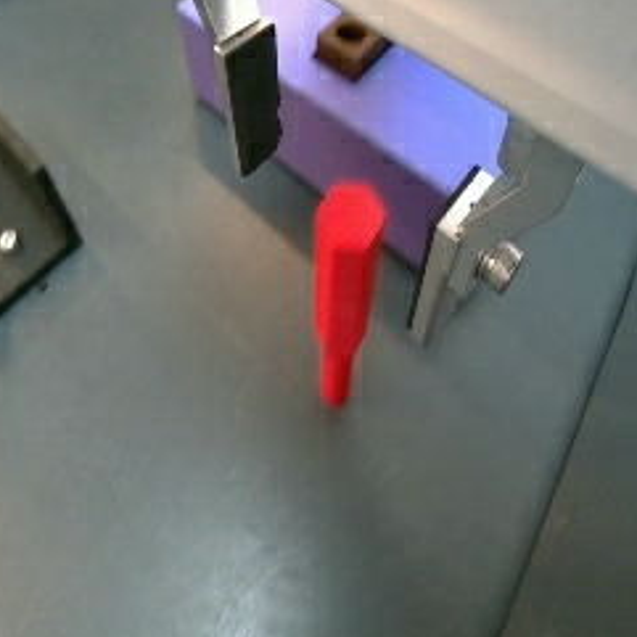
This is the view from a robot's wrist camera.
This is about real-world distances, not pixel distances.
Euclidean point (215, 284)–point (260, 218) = 4.6 cm
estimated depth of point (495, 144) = 21.6 cm
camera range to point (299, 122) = 24.6 cm
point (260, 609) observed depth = 17.4 cm
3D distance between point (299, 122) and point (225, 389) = 12.6 cm
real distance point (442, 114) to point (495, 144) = 3.1 cm
